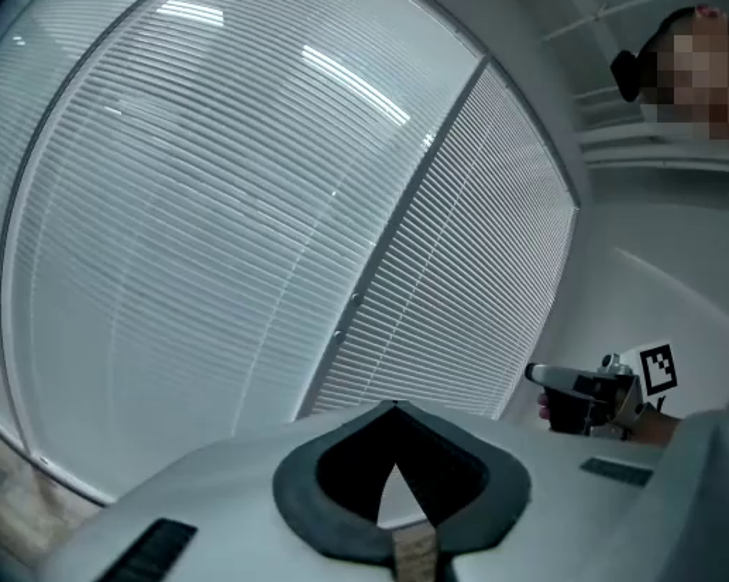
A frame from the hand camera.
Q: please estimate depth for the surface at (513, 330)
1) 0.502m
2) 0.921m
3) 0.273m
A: 2)
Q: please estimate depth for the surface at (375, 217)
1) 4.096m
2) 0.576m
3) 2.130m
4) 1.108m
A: 2)
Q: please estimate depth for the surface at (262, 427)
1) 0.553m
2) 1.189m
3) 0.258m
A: 1)
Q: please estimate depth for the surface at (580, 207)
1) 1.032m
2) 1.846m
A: 1)
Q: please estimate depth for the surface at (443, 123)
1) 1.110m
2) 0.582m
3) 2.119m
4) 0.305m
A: 2)
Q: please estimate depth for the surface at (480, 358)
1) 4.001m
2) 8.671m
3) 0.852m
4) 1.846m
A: 3)
